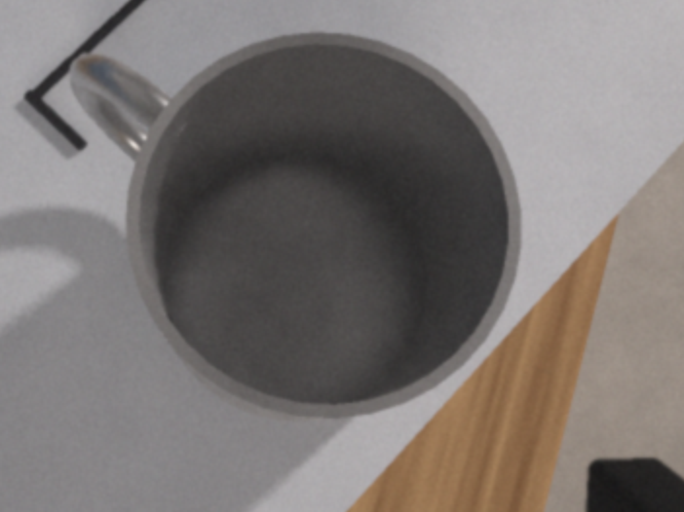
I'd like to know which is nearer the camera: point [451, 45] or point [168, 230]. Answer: Point [168, 230].
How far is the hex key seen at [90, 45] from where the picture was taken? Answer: About 27.8 centimetres.
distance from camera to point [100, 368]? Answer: About 26.1 centimetres.
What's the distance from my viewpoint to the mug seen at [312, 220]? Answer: About 27.5 centimetres.
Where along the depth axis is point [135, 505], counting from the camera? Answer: About 25.4 centimetres.
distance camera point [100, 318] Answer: About 26.4 centimetres.
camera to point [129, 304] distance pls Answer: About 26.6 centimetres.
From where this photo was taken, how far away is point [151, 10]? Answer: About 28.7 centimetres.
